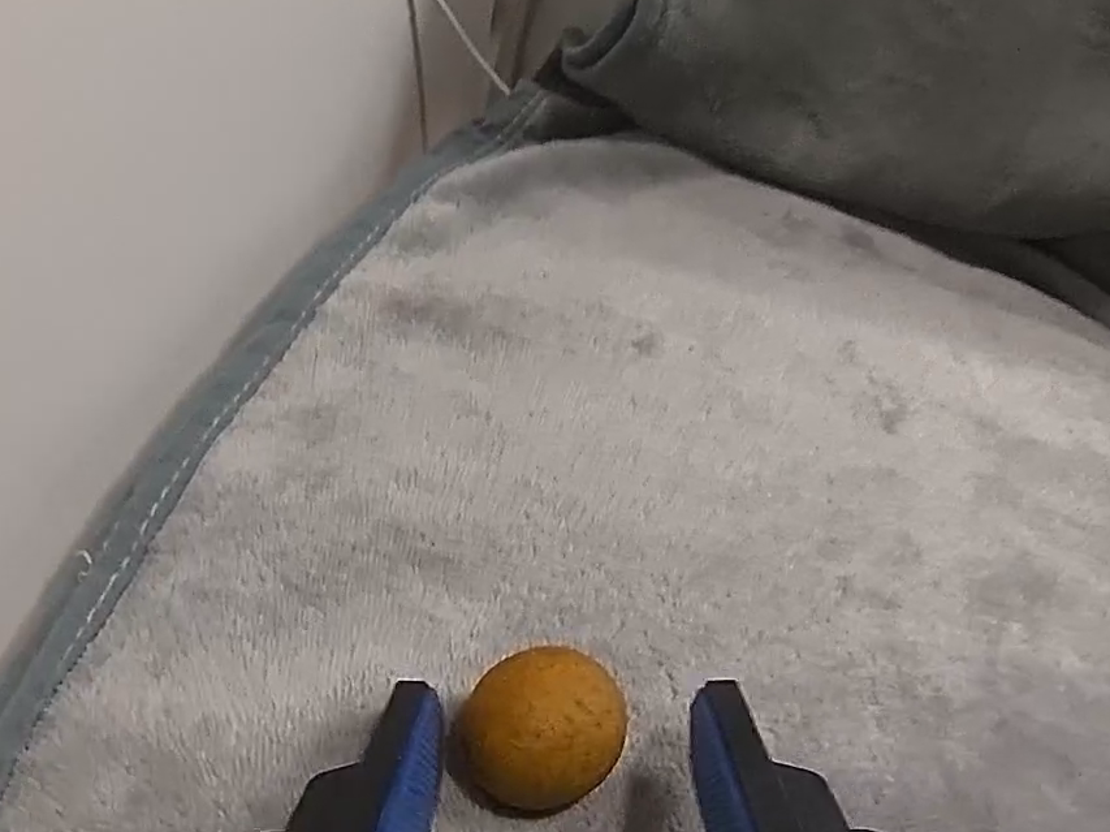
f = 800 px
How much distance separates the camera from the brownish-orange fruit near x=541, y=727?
11.3 centimetres.
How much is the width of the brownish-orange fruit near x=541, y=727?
2.4 centimetres.
